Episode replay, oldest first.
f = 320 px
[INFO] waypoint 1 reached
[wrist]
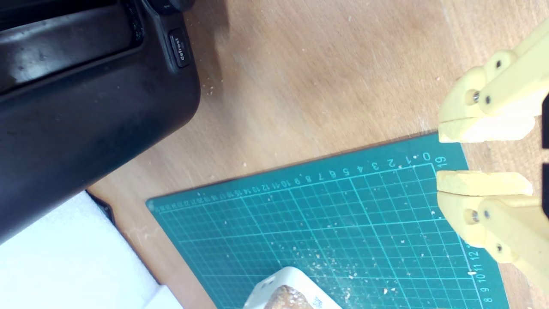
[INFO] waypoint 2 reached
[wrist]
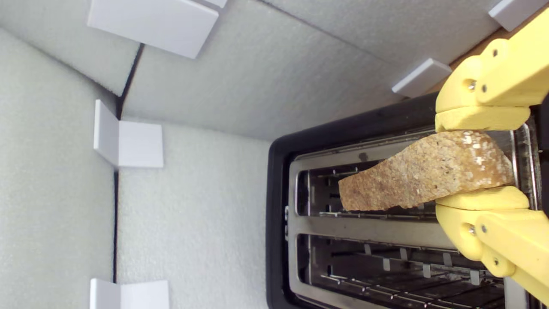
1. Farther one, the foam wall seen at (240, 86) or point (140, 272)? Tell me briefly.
The foam wall seen at (240, 86) lies farther out.
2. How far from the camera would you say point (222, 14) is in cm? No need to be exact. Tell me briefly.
I'd say 35 centimetres.
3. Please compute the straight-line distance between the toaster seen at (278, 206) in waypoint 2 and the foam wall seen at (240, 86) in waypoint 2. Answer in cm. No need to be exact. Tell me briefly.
I'd say 19 centimetres.
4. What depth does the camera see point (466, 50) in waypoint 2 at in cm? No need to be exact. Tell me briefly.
Its depth is about 48 centimetres.
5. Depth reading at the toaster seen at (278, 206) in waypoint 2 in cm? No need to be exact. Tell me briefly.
Estimated at 42 centimetres.
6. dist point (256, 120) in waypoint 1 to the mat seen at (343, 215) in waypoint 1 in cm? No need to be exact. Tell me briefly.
It's about 14 centimetres.
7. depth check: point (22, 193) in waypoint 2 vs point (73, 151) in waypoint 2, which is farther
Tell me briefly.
Point (73, 151) in waypoint 2, it's more distant.
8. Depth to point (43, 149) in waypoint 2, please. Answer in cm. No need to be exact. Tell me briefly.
Roughly 32 centimetres from the viewpoint.
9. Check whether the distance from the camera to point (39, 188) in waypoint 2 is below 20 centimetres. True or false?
False
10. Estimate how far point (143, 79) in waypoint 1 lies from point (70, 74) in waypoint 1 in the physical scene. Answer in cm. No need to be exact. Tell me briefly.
About 6 centimetres.
